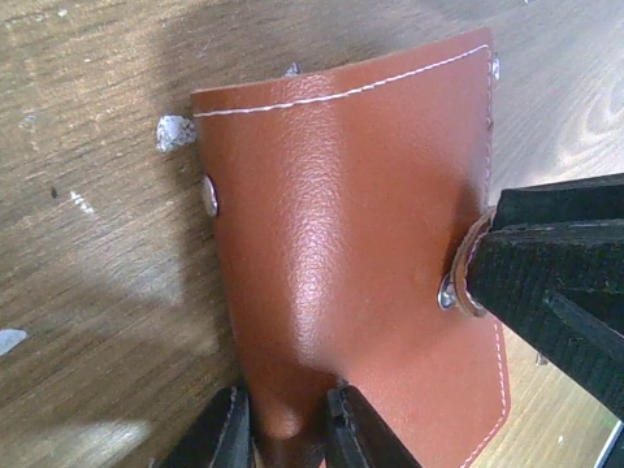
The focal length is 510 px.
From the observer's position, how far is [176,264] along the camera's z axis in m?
0.08

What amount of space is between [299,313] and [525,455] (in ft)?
0.57

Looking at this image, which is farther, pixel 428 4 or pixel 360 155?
pixel 428 4

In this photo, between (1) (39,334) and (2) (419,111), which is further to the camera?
(2) (419,111)

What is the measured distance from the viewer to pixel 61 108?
0.219 feet

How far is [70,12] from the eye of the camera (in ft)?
0.22

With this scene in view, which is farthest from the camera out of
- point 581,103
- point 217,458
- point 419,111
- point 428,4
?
point 581,103

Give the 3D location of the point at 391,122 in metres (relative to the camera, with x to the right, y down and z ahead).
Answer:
(0.014, -0.019, 0.090)

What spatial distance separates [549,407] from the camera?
0.22 metres

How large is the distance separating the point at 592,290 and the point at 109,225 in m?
0.08

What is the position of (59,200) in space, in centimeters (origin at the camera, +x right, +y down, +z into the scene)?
(-3.5, -0.5, 6.8)

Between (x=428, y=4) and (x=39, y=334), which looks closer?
(x=39, y=334)

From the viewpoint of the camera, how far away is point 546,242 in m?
0.10

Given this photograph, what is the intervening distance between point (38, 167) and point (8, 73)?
1.2 cm

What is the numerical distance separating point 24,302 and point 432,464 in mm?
101

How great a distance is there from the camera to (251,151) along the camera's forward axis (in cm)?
7.3

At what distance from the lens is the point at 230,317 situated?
8.6 cm

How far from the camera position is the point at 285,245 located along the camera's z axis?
0.08 meters

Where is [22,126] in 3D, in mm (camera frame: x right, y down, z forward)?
(-38, -14, 64)

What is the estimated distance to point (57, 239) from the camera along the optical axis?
0.227 feet

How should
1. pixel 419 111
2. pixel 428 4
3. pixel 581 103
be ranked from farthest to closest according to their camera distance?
pixel 581 103 → pixel 428 4 → pixel 419 111

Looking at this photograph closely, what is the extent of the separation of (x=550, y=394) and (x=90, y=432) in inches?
7.84
